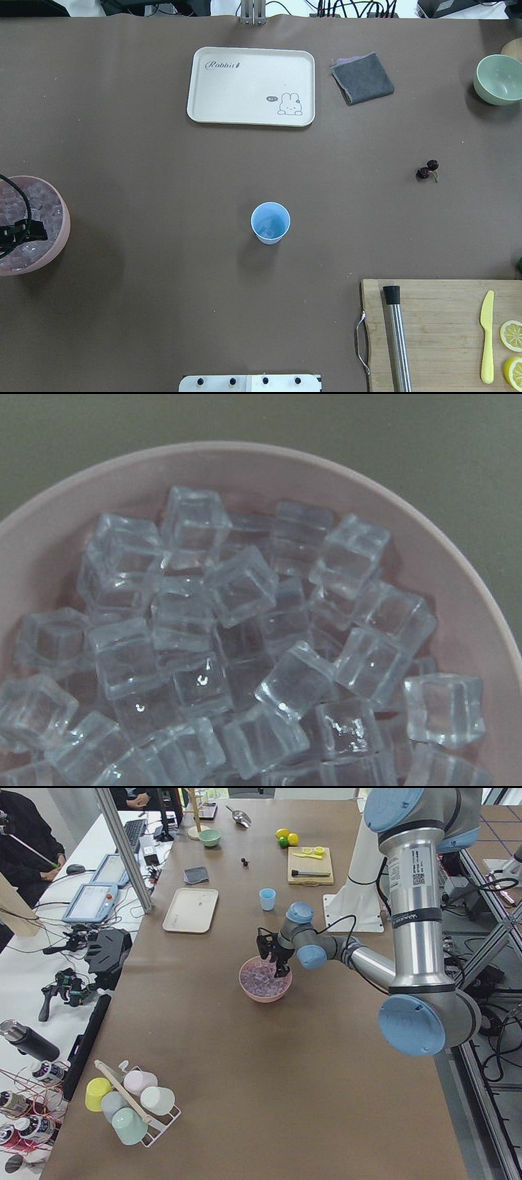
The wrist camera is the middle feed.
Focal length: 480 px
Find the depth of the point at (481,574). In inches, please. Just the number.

10.6

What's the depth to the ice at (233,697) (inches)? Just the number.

7.6

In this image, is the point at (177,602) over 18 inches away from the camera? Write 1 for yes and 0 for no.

0

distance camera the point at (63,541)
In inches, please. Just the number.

6.9

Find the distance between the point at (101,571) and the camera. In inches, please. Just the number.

7.0

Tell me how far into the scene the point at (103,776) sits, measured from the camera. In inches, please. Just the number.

6.7

